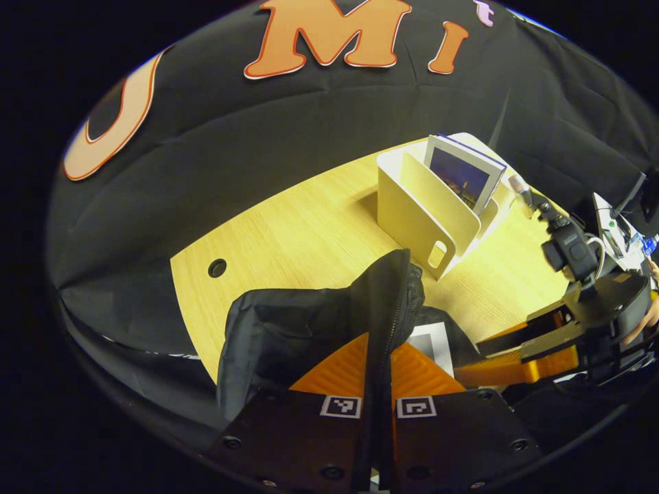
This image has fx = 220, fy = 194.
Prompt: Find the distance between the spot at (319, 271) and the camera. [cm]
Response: Depth: 49 centimeters.

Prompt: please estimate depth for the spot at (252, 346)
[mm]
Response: Looks like 338 millimeters.

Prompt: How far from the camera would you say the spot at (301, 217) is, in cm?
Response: Roughly 59 centimeters from the viewpoint.

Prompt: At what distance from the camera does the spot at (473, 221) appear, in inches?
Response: Maybe 14 inches.

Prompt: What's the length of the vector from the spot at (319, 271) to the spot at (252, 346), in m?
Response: Around 0.24 meters, point to point.

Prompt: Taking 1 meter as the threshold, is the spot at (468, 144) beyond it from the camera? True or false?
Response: False.

